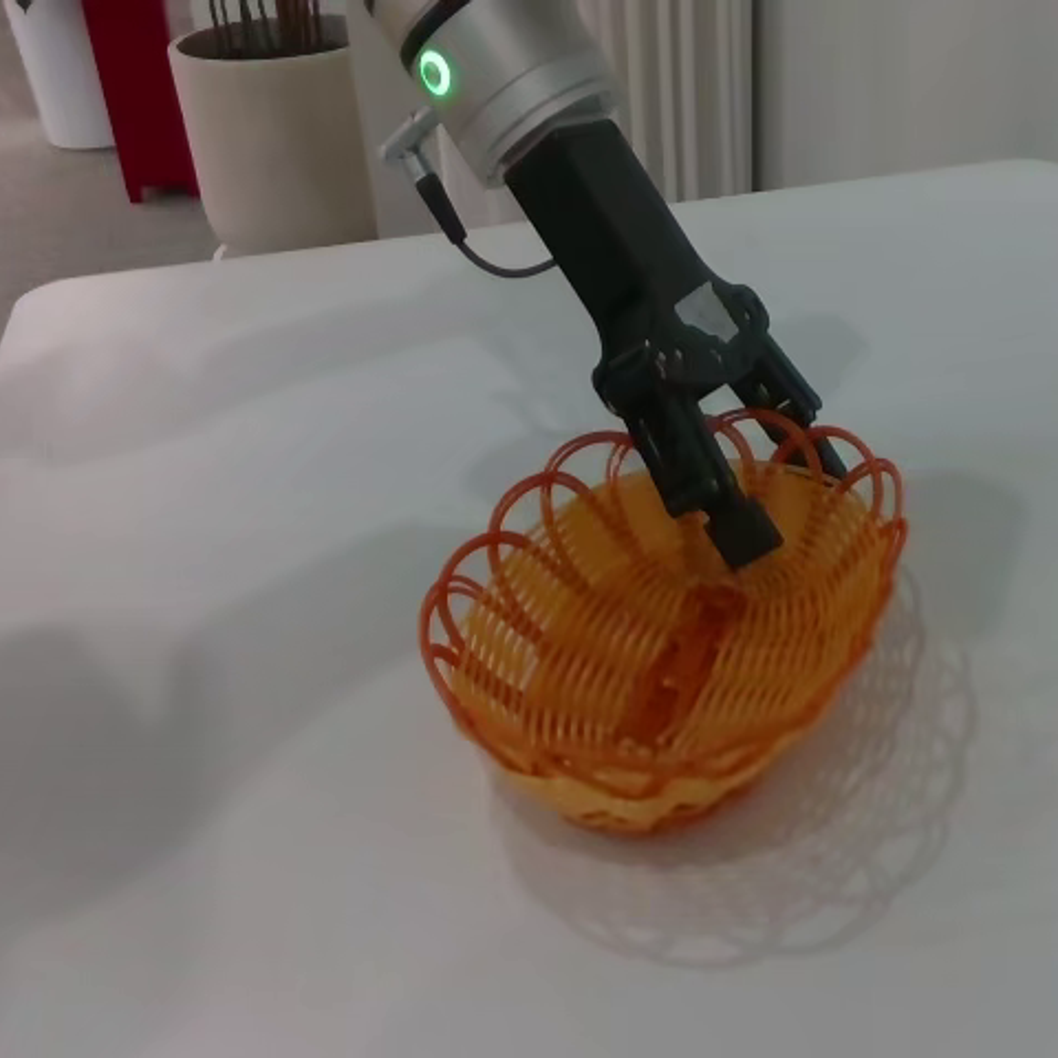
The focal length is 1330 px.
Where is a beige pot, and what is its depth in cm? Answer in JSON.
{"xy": [272, 122], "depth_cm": 209.7}
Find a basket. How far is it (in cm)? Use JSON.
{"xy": [635, 677], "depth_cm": 39.9}
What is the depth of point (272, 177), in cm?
214.6
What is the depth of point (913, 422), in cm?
53.9
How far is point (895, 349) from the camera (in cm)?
59.8
